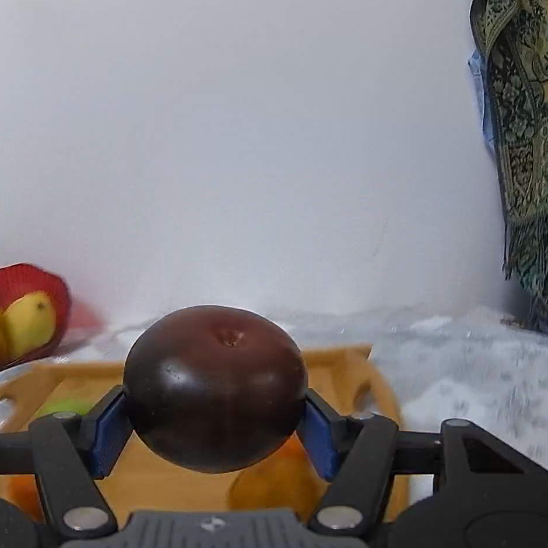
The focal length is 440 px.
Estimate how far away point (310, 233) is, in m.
0.658
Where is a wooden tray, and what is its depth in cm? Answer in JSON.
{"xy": [143, 481], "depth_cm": 29.7}
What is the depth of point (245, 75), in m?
0.598
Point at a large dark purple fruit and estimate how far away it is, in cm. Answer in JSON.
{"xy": [214, 381], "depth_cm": 11.4}
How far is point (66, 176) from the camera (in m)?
0.678
